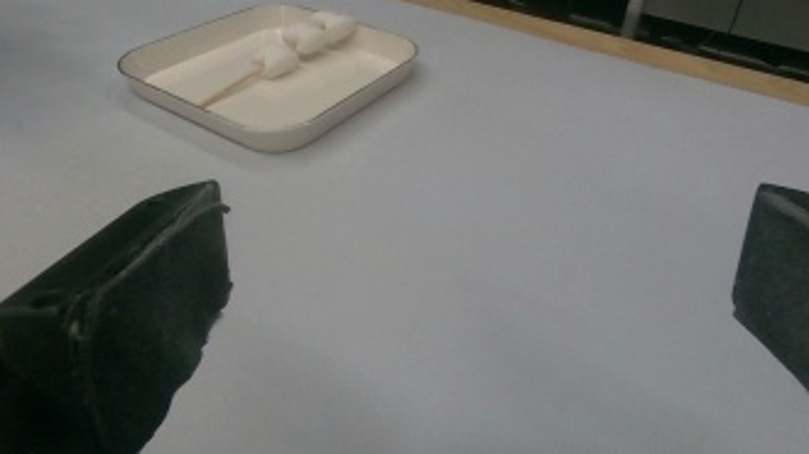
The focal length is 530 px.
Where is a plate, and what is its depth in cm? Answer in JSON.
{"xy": [278, 138], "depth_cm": 27.7}
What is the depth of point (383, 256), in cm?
22.9
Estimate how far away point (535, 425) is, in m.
0.171
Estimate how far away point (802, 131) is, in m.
0.329
